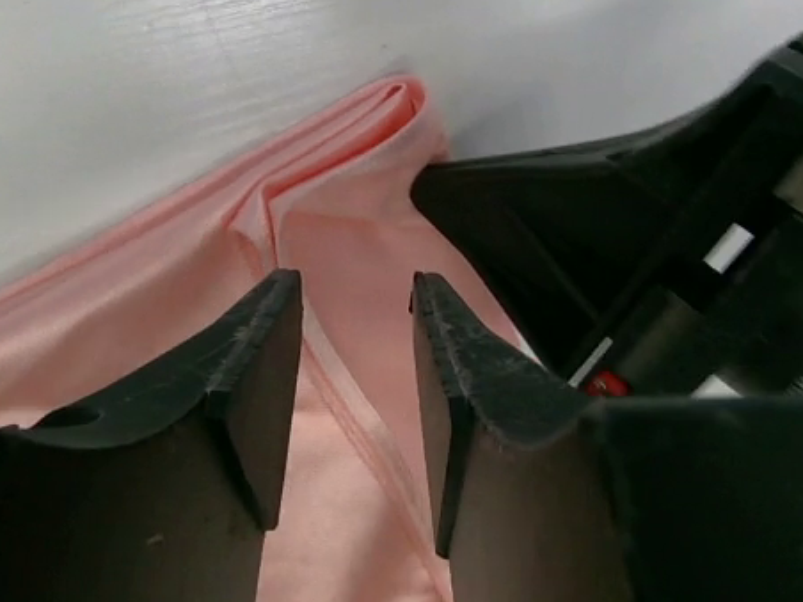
- the cloth seen at (317,205) lateral side relative to the gripper: left
- the cloth seen at (317,205) approach depth from the fingertips (cm): 6
